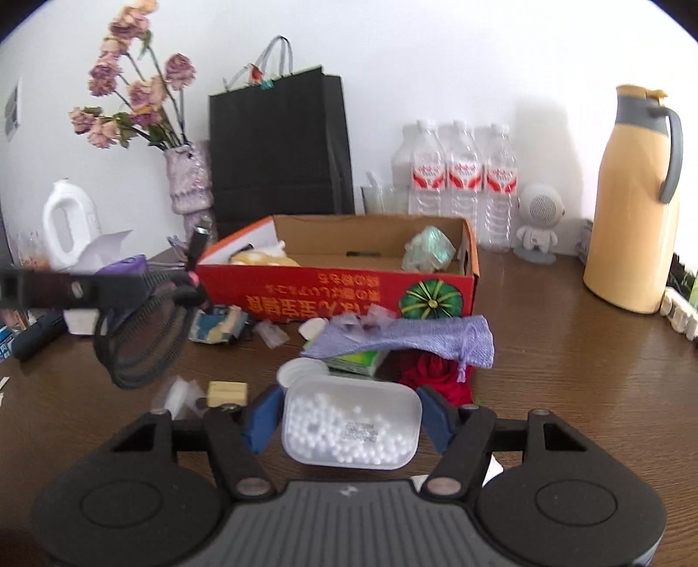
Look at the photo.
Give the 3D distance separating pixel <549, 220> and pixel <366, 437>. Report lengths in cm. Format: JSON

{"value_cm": 48.5}

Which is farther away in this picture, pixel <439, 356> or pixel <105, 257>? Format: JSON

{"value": "pixel <105, 257>"}

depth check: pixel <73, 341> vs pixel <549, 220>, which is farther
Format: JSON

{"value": "pixel <549, 220>"}

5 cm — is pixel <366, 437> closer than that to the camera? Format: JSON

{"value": false}

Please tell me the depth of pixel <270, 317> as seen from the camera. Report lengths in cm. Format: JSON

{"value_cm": 34.2}

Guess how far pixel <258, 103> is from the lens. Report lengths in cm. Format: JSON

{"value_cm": 44.8}

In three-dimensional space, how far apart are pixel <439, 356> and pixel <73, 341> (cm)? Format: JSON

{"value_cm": 47.7}

